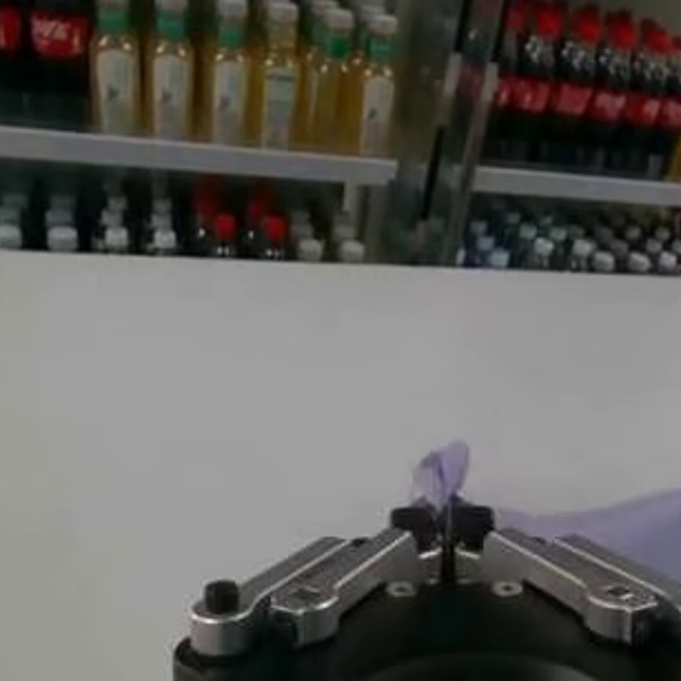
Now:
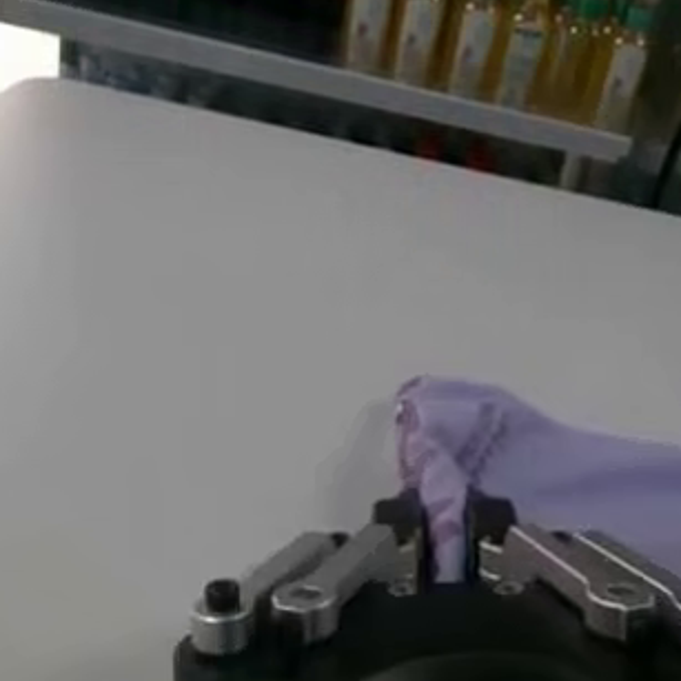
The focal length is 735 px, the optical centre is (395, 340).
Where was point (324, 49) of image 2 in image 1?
[76, 117]
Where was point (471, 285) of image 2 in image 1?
[233, 397]
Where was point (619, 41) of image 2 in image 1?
[369, 73]
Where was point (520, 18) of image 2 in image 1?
[270, 64]
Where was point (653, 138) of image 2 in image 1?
[415, 158]
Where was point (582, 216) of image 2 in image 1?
[338, 287]
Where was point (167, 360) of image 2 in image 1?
out of view
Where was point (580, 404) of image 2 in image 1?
[338, 504]
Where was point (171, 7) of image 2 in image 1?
out of view
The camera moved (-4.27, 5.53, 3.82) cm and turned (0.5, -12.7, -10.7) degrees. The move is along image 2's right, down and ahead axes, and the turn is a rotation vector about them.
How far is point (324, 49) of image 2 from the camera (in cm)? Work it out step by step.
Same point in image 1: (76, 117)
Lens distortion: small
With the camera's turn undone = (76, 117) rotated by (-0.5, 12.7, 10.7) degrees = (297, 100)
Disparity in y = 100 − 49 = 51 px
Pixels from centre = 100 − 340 = -240 px
Depth = (focal length × move down − pixels from centre × move ahead) / disparity = (735 × 5.53 − (-240) × 3.82) / 51 = (4064.55 − (-916.8)) / 51 = 4981.35 / 51 = 97.7 cm
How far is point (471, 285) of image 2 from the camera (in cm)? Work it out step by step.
Same point in image 1: (233, 397)
Lens distortion: small
With the camera's turn undone = (233, 397) rotated by (-0.5, 12.7, 10.7) degrees = (389, 387)
Disparity in y = 387 − 285 = 102 px
Pixels from centre = 387 − 340 = 47 px
Depth = (focal length × move down − pixels from centre × move ahead) / disparity = (735 × 5.53 − 47 × 3.82) / 102 = (4064.55 − 179.54) / 102 = 3885.01 / 102 = 38.1 cm
